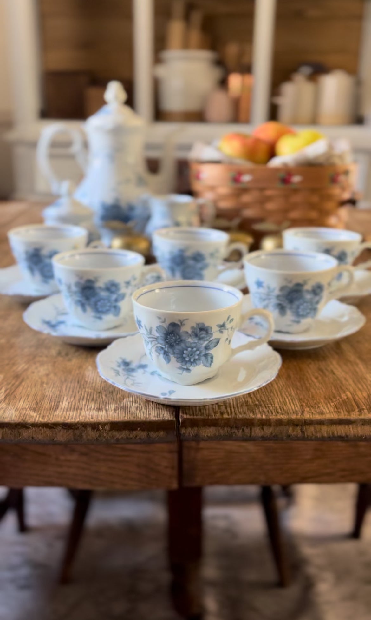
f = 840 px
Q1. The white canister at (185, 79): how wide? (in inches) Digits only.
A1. 8.2

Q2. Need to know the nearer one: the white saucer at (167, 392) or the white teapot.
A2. white saucer

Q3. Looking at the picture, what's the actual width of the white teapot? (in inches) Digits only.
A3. 7.0

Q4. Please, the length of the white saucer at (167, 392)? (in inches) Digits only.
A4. 6.4

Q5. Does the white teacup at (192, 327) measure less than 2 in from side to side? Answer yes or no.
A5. no

